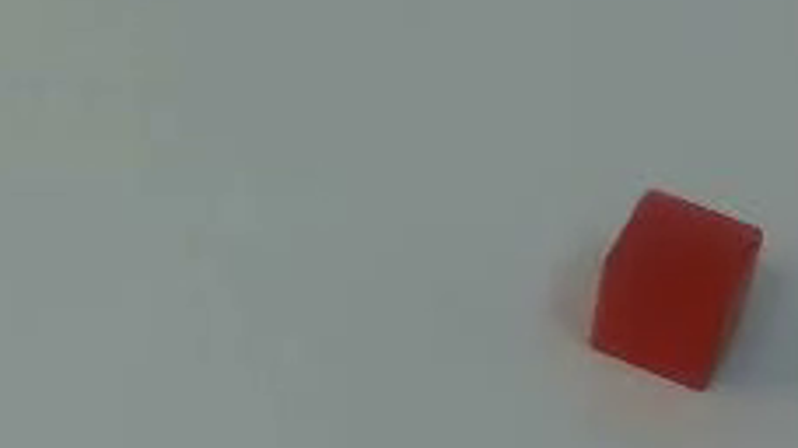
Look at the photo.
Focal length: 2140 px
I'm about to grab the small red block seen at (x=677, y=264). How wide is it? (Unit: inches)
1.2 inches
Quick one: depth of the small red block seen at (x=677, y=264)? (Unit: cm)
48.1 centimeters
